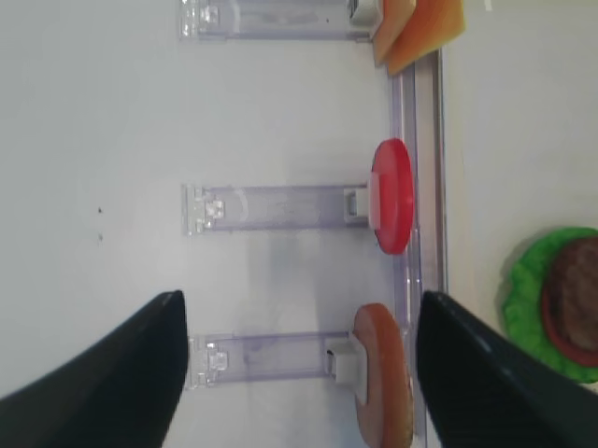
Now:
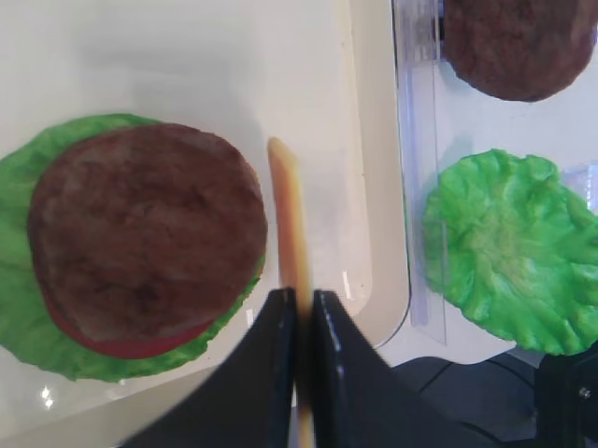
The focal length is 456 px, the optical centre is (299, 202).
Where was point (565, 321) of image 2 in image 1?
out of view
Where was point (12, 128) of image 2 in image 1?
[521, 228]
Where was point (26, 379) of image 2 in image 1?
hidden
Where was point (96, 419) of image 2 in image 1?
hidden
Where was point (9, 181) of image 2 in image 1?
[537, 253]
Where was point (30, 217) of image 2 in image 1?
[554, 271]
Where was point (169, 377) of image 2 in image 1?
hidden
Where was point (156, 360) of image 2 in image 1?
[586, 369]
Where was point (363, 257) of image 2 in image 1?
out of view
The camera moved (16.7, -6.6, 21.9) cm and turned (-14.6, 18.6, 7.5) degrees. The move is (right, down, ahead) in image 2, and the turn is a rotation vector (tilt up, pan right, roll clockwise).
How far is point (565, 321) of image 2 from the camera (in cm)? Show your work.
Match in image 1: out of view, so can't triangulate
Depth ≈ 25.9 cm
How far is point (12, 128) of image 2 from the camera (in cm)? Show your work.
Match in image 1: (521, 228)
Lens distortion: small
Without the rotation = (521, 228) rotated by (14.6, -18.6, -7.5) degrees = (355, 95)
Shift in x = 355 - 12 = 343 px
Pixels from centre = 355 - 299 = 56 px
Depth = (focal length * move right - pixels from centre * move ahead) / shift = (456 * 16.7 - 56 * 21.9) / 343 = (7615.2 - 1226.4) / 343 = 6388.8 / 343 = 18.6 cm
